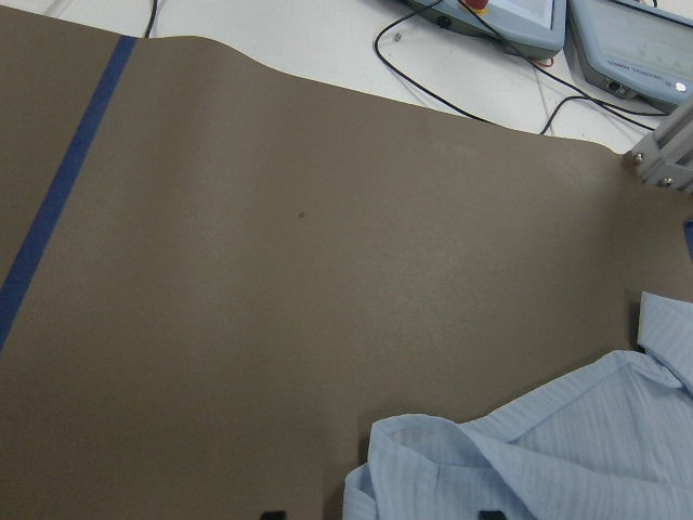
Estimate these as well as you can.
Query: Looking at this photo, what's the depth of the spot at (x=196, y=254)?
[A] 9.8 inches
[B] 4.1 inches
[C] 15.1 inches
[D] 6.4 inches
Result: A
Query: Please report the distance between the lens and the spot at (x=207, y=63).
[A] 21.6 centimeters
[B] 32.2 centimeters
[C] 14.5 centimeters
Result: B
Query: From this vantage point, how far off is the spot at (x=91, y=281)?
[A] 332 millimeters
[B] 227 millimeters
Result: B
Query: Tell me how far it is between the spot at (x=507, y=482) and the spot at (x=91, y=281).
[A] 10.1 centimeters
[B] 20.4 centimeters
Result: B
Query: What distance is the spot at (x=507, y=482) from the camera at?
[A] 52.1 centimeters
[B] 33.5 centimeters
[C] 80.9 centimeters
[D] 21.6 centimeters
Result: D
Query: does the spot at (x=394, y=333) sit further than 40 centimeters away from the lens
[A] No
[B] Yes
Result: A
